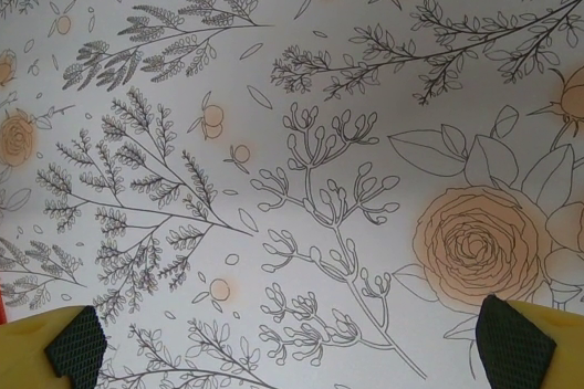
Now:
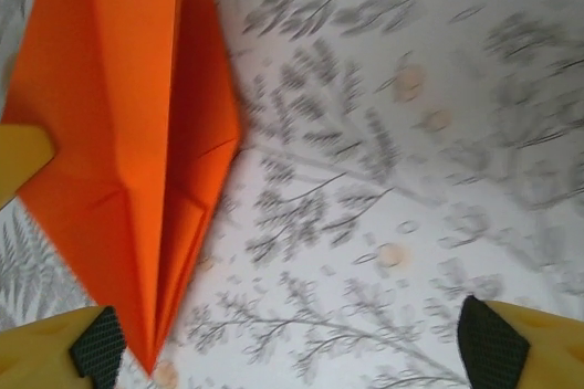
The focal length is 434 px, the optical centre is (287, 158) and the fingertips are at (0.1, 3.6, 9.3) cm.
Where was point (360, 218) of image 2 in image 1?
[190, 257]
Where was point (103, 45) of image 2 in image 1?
out of view
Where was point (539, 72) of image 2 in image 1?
[315, 98]
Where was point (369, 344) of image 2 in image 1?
[217, 381]
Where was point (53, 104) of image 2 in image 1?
out of view
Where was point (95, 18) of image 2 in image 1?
out of view
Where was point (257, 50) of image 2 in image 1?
[78, 104]
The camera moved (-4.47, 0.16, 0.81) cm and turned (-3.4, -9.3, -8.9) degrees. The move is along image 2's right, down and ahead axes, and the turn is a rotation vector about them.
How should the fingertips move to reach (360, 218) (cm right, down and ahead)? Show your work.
Same point in image 1: (190, 257)
Lens distortion: small
Corrected for the turn = (190, 257) rotated by (3.4, 9.3, 8.9) degrees = (251, 218)
Parallax in x = 251 − 360 = -109 px
Pixels from centre = 251 − 287 = -36 px
Depth = (focal length × move right − pixels from centre × move ahead) / parallax = (434 × (-4.47) − (-36) × 0.81) / (-109) = (-1939.98 − (-29.16)) / (-109) = -1910.82 / (-109) = 17.5 cm
Right of the camera = (x − centre x) × depth / focal length = (360 − 287) × 17.5 / 434 = 2.9 cm
Down from the camera = (y − centre y) × depth / focal length = (218 − 158) × 17.5 / 434 = 2.4 cm
Offset = (right, down, depth) − fingertips = (2.9, 2.4, 17.5) − (0.1, 3.6, 9.3) = (2.8, -1.2, 8.2) cm
Between the fingers? no
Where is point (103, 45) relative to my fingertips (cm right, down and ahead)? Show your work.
Same point in image 1: out of view, so can't triangulate
Depth ≈ 19.9 cm
Right of the camera = (x − centre x) × depth / focal length = (103 − 287) × 19.9 / 434 = -8.4 cm
Down from the camera = (y − centre y) × depth / focal length = (45 − 158) × 19.9 / 434 = -5.2 cm
Offset = (right, down, depth) − fingertips = (-8.4, -5.2, 19.9) − (0.1, 3.6, 9.3) = (-8.5, -8.8, 10.6) cm
Between the fingers? no
